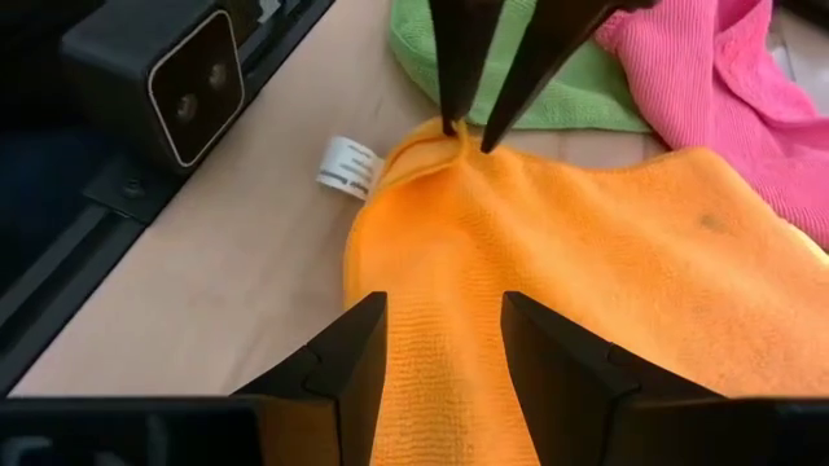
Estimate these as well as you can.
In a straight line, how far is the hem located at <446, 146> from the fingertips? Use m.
0.085
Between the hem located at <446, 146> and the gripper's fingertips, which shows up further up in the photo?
the hem located at <446, 146>
